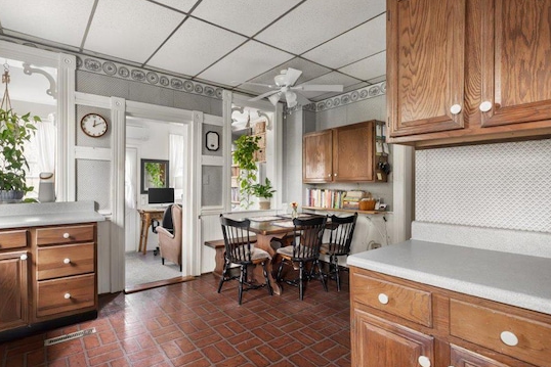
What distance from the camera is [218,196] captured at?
4.27 metres

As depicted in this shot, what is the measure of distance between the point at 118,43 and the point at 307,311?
331 centimetres

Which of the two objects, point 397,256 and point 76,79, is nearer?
point 397,256

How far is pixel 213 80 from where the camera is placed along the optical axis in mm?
4059

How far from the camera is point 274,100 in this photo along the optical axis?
3.71m

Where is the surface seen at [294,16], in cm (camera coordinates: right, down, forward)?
(15, -142, 261)

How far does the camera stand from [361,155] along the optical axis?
13.5ft

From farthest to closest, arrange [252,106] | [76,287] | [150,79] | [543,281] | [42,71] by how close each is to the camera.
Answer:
[252,106] → [150,79] → [42,71] → [76,287] → [543,281]

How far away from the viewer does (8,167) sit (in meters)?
2.78

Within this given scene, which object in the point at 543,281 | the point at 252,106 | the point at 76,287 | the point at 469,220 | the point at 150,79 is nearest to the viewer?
the point at 543,281

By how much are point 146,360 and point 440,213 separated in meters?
2.22

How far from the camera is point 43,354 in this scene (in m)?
2.10

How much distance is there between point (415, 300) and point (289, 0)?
228cm

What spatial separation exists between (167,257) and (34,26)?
328 centimetres

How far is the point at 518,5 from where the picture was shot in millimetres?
1315

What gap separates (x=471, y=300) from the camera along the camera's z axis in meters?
1.11

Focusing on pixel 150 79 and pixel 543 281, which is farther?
pixel 150 79

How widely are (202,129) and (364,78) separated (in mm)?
2273

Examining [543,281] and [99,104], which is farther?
[99,104]

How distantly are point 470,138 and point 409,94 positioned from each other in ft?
1.23

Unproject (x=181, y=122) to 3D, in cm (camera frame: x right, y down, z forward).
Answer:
(-126, -82, 396)

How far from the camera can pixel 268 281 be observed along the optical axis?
3504mm

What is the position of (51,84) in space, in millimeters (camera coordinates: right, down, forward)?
(-2398, -1062, 3094)
